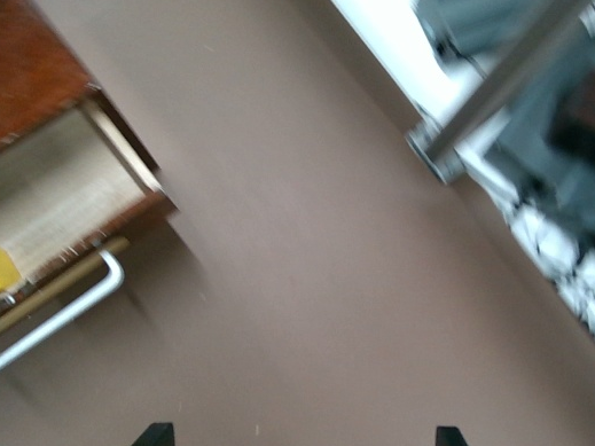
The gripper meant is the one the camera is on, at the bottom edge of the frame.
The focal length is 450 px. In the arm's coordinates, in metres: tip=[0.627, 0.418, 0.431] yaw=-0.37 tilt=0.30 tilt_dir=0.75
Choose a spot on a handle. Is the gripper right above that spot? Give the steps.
Handle: at (112, 280)
Going straight down, the gripper lands at: (285, 371)
Error right in the picture ≈ -0.179 m
Error up in the picture ≈ 0.102 m
Picture right, in the arm's axes = (cos(yaw), sin(yaw)) = (cos(-0.37), sin(-0.37)) = (0.932, -0.362)
Picture up, in the arm's axes = (-sin(yaw), cos(yaw)) = (0.362, 0.932)
Move = error right * picture right + error up * picture up = -0.179 * (0.932, -0.362) + 0.102 * (0.362, 0.932) = (-0.130, 0.160) m
Target = tip + move = (0.627, 0.418) + (-0.130, 0.160) = (0.497, 0.578) m
Distance to move = sqrt((-0.130)^2 + 0.160^2) = 0.206 m
Lined up (within 0.02 m)? 0.206 >= 0.02, so no
